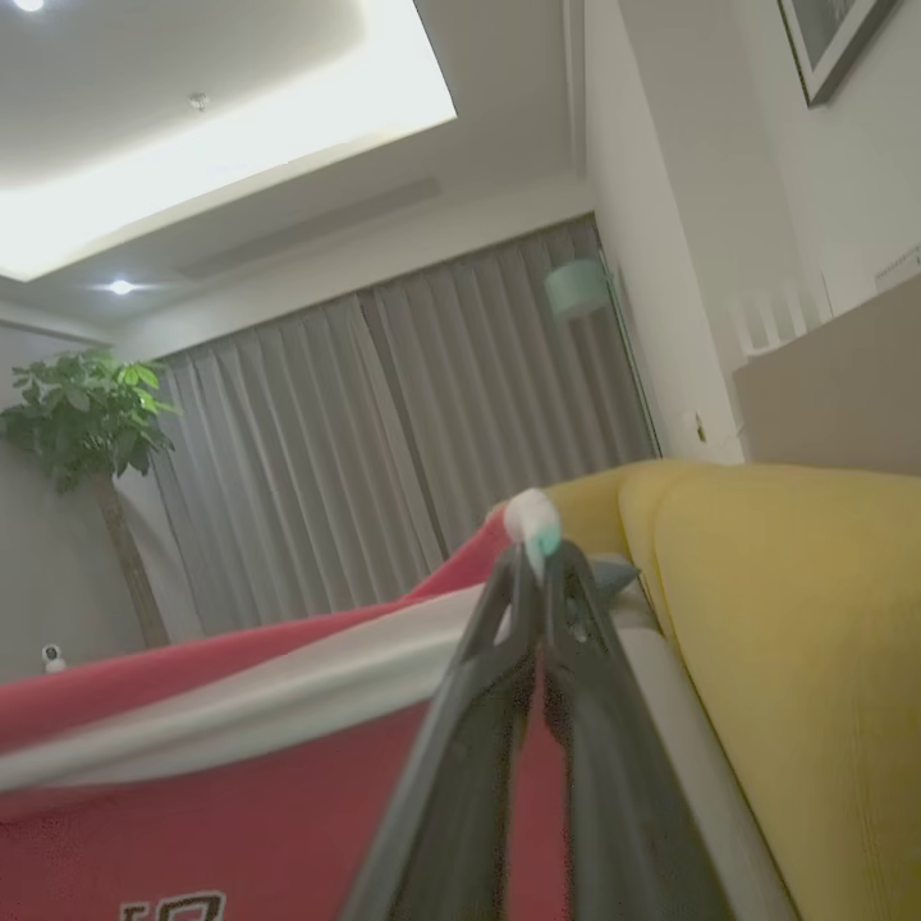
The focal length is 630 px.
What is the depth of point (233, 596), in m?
3.940
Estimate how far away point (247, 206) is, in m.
3.081
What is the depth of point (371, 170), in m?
3.080
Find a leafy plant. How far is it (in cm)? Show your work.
Location: (81, 424)
Edges: (60, 355), (89, 477)
Apparent size = √((89 - 60)² + (477 - 355)²) = 125 px
Actual size ≈ 60.9 cm
Depth = focal length · actual size / apparent size = 630 · 60.9 / 125 = 306.9 cm
